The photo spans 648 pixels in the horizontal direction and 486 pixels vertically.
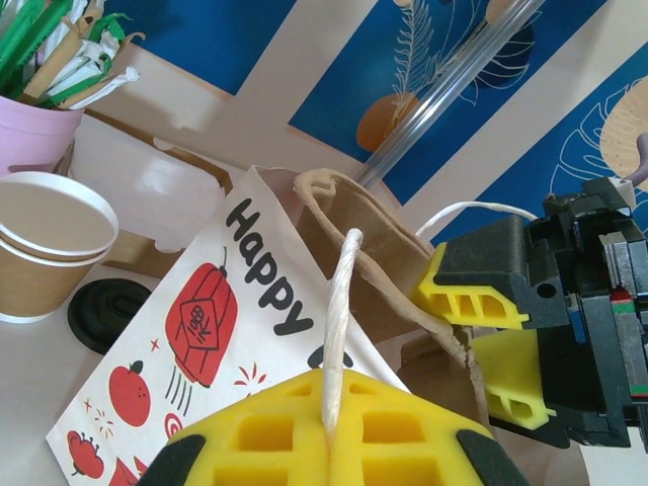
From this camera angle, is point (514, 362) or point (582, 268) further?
point (514, 362)

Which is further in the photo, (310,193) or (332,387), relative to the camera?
(310,193)

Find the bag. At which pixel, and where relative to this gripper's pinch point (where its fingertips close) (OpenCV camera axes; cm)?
(234,335), offset (-4.5, 1.0, 9.8)

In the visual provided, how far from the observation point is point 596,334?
0.135 metres

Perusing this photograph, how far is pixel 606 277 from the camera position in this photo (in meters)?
0.139

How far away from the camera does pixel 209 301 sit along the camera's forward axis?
0.201 metres

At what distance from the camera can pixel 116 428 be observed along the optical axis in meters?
0.230

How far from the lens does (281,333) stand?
6.88 inches

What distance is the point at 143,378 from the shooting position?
22.1cm

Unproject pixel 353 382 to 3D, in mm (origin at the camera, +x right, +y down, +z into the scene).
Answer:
(6, 30, 84)

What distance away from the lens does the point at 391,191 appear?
0.943m

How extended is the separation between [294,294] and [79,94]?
262 mm

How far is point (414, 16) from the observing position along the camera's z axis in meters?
0.727

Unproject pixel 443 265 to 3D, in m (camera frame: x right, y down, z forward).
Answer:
(0.051, 0.010, 0.170)

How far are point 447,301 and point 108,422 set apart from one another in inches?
8.14

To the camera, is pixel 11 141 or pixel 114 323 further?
pixel 114 323

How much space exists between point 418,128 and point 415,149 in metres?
0.048

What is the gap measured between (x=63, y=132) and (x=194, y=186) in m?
0.245
